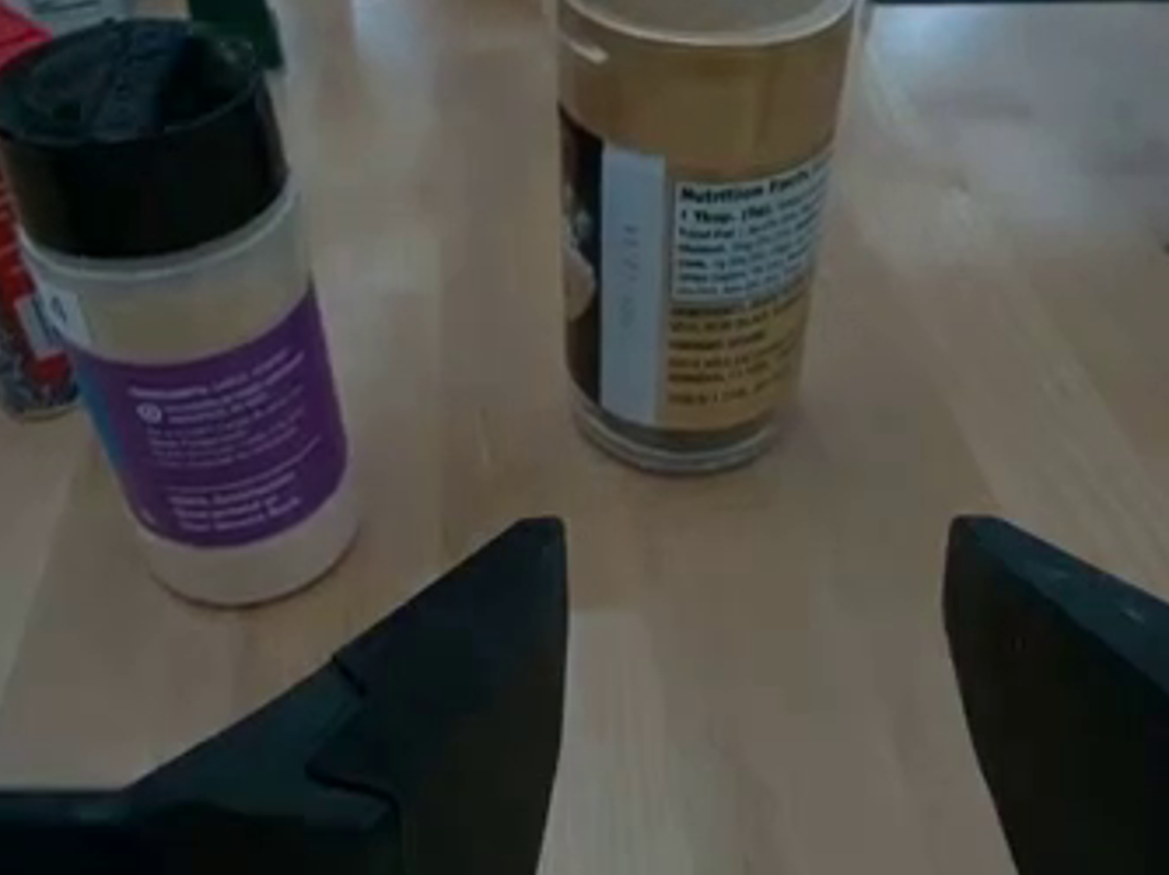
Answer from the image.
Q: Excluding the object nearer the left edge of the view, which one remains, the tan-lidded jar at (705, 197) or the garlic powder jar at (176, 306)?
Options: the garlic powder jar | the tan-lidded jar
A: the tan-lidded jar
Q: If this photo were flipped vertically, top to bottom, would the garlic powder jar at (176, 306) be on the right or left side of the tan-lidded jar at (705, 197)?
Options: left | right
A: left
